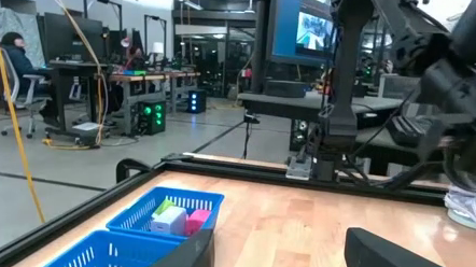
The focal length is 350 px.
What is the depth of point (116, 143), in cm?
359.3
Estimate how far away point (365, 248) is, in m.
0.091
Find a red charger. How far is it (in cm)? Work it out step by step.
Pixel: (196, 219)
Endpoints: (185, 231), (207, 209)
Size in the image = √((207 − 185)² + (231 − 209)²) = 31 px
True size ≈ 4.9 cm
Distance = focal length × true size ÷ size in the image = 350 × 4.9 ÷ 31 = 55.3 cm
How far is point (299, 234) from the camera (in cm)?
56.8
